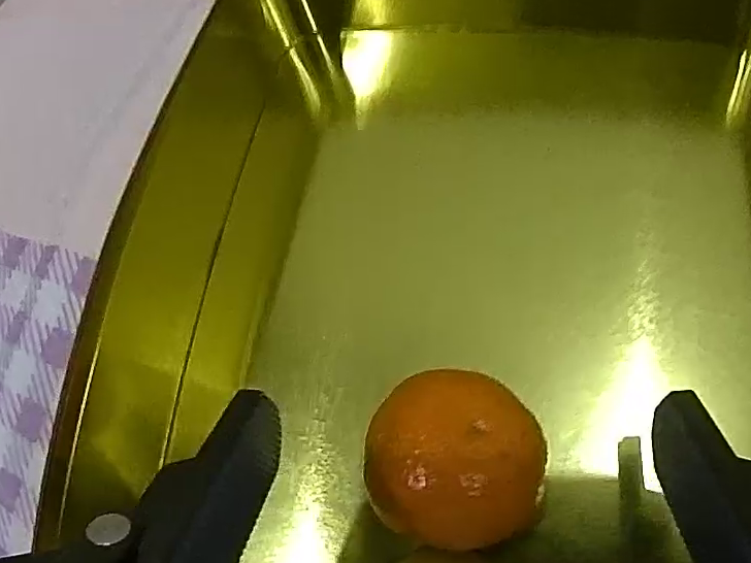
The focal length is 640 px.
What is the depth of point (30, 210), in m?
0.208
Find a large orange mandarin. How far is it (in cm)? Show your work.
Location: (455, 452)
Endpoints: (366, 447), (543, 472)
Apparent size = √((543 - 366)² + (472 - 447)²) = 179 px
Actual size ≈ 3.7 cm
Depth = focal length × actual size / apparent size = 640 × 3.7 / 179 = 13.2 cm
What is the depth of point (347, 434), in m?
0.158
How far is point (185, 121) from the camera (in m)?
0.162
